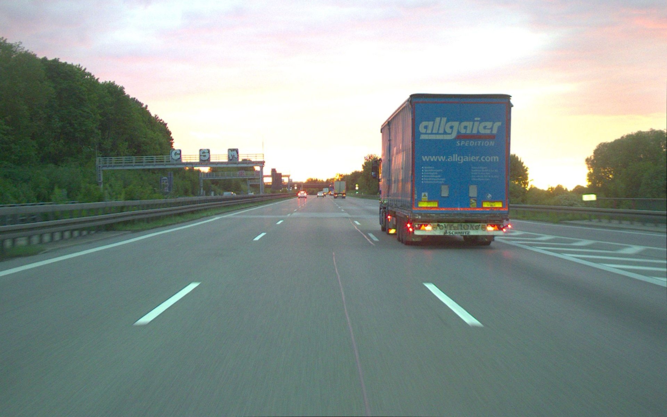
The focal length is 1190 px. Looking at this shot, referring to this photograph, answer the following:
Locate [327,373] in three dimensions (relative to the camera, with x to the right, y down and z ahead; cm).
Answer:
(-3, 140, 993)

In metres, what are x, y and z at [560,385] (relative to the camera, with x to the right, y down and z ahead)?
(1.79, 1.41, 9.30)

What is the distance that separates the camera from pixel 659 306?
15448 millimetres

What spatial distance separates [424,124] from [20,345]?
18.8m

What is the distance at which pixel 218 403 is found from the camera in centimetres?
852

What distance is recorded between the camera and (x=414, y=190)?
33.0 meters

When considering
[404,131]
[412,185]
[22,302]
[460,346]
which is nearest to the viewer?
[460,346]

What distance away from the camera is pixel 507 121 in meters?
29.6

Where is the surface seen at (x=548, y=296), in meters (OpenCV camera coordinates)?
(3.11, 1.31, 17.06)

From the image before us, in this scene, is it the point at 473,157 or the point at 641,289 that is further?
the point at 473,157

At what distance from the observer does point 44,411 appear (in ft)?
26.6

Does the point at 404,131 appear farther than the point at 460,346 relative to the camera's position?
Yes

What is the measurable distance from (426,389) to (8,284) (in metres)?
11.5

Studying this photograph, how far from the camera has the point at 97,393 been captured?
892 centimetres

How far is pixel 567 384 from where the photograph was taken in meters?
9.28

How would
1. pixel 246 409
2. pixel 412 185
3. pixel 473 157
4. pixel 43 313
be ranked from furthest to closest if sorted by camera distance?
1. pixel 412 185
2. pixel 473 157
3. pixel 43 313
4. pixel 246 409

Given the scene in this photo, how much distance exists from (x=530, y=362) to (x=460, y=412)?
96.2 inches

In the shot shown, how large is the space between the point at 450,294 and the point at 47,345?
727 centimetres

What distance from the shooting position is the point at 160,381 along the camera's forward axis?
9456 mm

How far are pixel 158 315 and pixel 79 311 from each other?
1.12 m

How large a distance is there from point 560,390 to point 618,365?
1.52m

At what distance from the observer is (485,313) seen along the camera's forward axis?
48.0ft

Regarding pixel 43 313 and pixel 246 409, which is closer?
pixel 246 409
